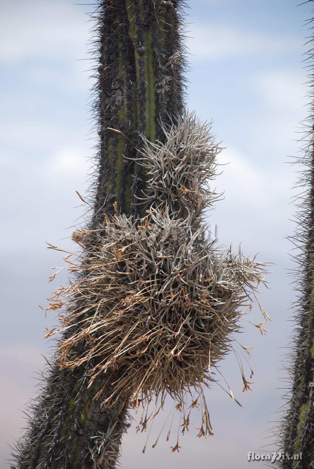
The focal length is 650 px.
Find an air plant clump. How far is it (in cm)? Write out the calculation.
Location: (157, 282)
Edges: (141, 423), (192, 114)
Apparent size = sqrt((192 - 141)^2 + (423 - 114)^2) = 313 px
True size: about 41.0 cm
Distance from the camera = focal length * true size / apparent size = 650 * 41.0 / 313 = 85.1 cm
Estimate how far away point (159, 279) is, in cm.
82.0
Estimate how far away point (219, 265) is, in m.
0.860
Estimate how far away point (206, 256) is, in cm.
84.5
